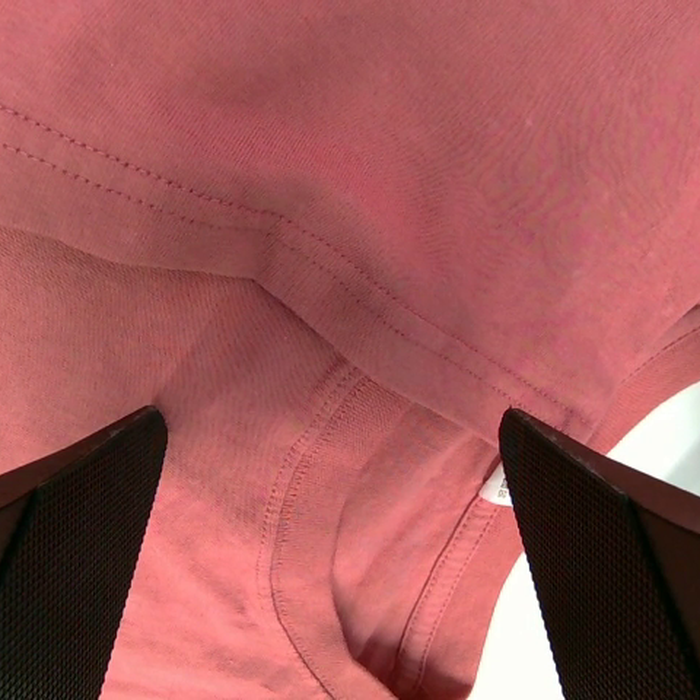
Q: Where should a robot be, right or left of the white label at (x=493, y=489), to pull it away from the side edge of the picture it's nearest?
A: left
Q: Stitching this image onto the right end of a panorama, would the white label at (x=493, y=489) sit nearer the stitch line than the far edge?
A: no
